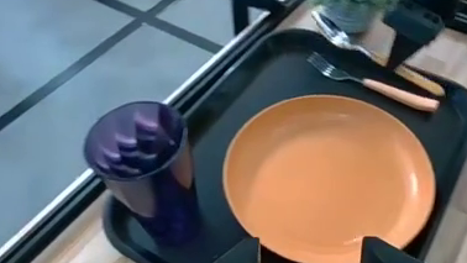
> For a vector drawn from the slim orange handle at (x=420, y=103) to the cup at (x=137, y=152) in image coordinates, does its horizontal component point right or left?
Left
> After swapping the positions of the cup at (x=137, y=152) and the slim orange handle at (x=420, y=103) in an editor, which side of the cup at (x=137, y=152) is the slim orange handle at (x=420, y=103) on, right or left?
Left
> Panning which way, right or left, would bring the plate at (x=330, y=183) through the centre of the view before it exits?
Right
